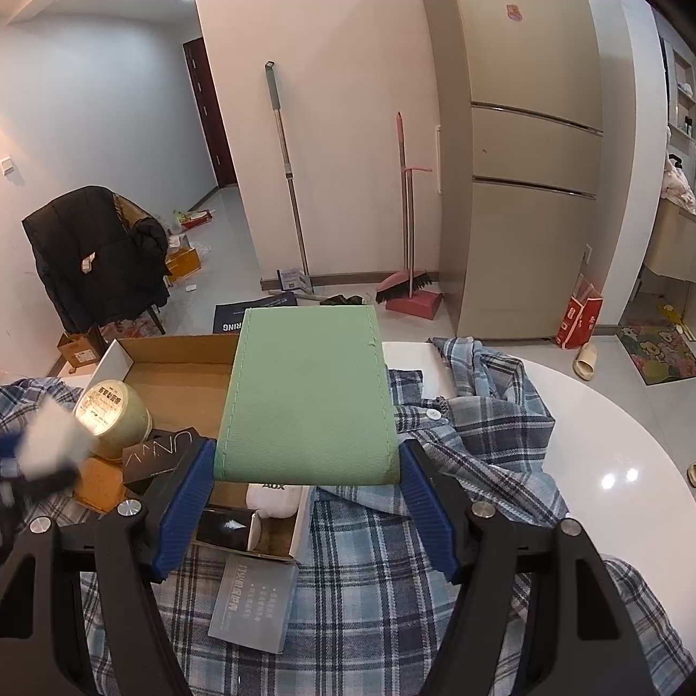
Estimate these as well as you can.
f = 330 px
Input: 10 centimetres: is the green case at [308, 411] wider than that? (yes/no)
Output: No.
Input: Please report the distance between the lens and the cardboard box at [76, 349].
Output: Around 153 centimetres.
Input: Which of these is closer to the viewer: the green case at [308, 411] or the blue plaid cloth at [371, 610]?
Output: The green case.
